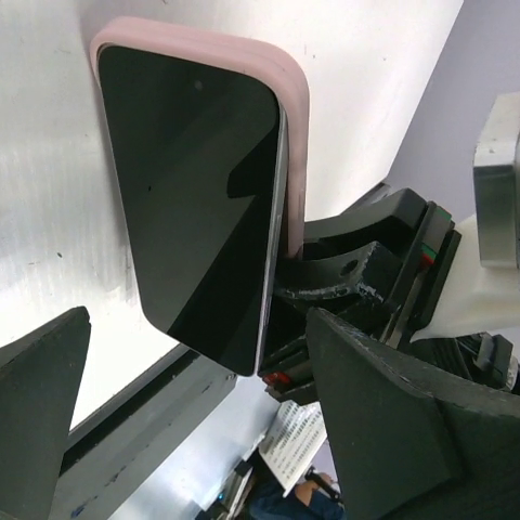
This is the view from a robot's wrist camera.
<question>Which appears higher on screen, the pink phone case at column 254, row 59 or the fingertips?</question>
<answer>The pink phone case at column 254, row 59.</answer>
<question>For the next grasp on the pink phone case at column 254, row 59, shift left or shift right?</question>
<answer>right</answer>
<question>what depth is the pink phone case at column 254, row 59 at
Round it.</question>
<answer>Approximately 11 centimeters.</answer>
